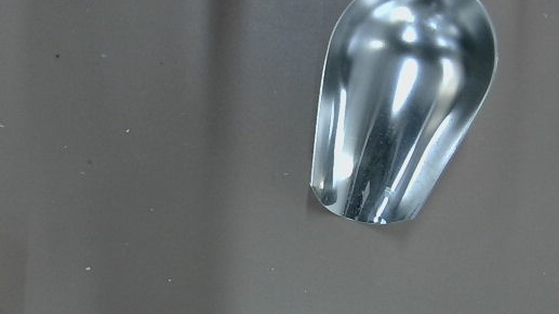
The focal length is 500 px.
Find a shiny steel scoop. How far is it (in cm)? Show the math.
Location: (411, 57)
Edge pixels: (323, 71), (477, 110)
Size in pixels = sqrt((477 - 323)**2 + (110 - 71)**2) = 159 px
True size ~ 9.3 cm
Distance = focal length * true size / size in pixels = 500 * 9.3 / 159 = 29.2 cm
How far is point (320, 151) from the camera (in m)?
0.307
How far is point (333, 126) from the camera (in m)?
0.304
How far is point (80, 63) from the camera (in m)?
0.332
